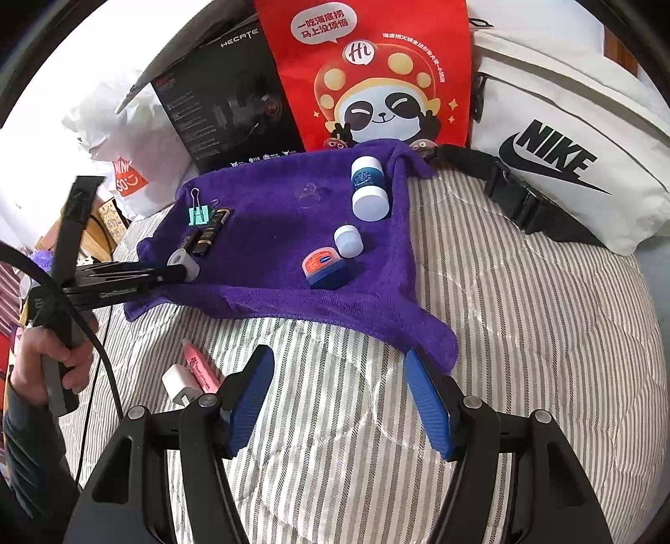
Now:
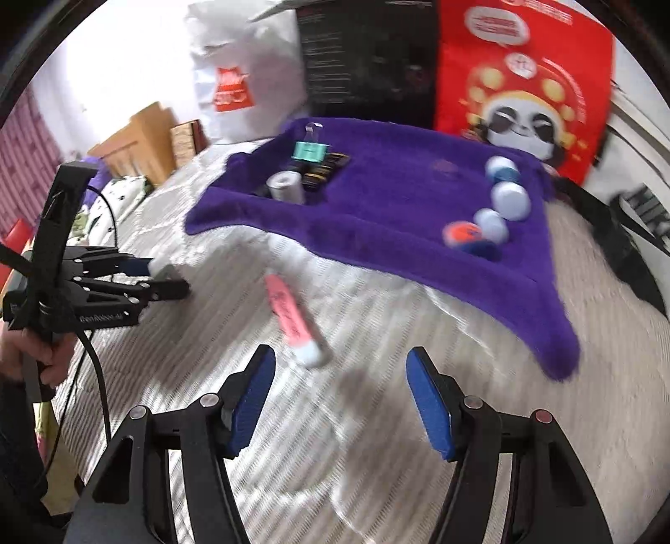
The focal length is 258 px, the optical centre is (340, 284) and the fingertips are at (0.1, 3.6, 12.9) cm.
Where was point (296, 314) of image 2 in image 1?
[207, 374]
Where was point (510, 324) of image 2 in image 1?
[378, 336]
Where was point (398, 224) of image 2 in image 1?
[271, 269]
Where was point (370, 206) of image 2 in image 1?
[249, 258]
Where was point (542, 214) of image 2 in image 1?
[406, 205]
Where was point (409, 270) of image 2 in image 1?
[276, 312]
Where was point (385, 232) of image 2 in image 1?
[243, 293]
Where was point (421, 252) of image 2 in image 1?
[273, 300]
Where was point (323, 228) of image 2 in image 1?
[204, 300]
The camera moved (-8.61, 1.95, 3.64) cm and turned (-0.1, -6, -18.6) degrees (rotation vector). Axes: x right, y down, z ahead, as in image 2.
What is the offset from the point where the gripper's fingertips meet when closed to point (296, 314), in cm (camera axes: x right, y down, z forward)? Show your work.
In image 1: (207, 374)
Lens distortion: too large to triangulate
Depth ≈ 17.2 cm
Right of the camera = (x - centre x) × depth / focal length = (296 - 340) × 17.2 / 258 = -2.9 cm
Down from the camera = (y - centre y) × depth / focal length = (314 - 284) × 17.2 / 258 = 2.0 cm
Offset = (right, down, depth) - fingertips = (-2.9, 2.0, 17.2) - (0.1, 3.6, 12.9) = (-3.0, -1.6, 4.3) cm
Between the fingers? no
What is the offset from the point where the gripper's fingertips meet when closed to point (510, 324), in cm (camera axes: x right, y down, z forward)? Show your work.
In image 1: (378, 336)
Lens distortion: too large to triangulate
Depth ≈ 15.2 cm
Right of the camera ≈ 12.0 cm
Down from the camera ≈ 2.8 cm
Offset = (right, down, depth) - fingertips = (12.0, 2.8, 15.2) - (0.1, 3.6, 12.9) = (11.9, -0.8, 2.3) cm
Between the fingers? no
